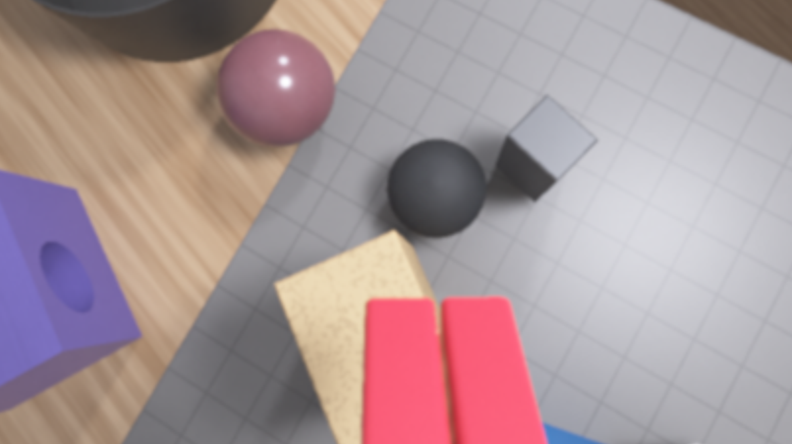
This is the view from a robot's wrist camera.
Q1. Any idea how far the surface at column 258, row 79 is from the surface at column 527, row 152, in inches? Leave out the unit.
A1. 4.4

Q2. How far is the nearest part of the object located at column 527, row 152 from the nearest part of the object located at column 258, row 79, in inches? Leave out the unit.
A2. 3.0

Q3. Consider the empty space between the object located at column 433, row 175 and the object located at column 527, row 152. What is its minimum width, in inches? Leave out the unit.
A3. 0.3

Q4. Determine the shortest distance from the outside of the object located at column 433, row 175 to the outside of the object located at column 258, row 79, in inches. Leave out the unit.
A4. 1.4

